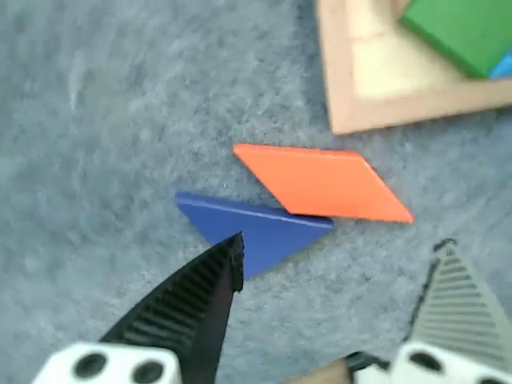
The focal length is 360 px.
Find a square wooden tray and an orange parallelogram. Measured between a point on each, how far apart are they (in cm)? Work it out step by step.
Square wooden tray: pixel (386, 80), depth ≈ 13.1 cm
Orange parallelogram: pixel (314, 182), depth ≈ 13.8 cm
Offset in the image plane ≈ 4.4 cm
Depth offset = 13.8 − 13.1 = 0.7 cm
Total distance = √(offset in the image plane² + depth offset²) = √(4.4² + 0.7²) = 4.5 cm
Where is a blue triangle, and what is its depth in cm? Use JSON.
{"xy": [274, 234], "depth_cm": 14.7}
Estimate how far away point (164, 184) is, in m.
0.154
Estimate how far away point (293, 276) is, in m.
0.165
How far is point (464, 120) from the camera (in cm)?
13.6
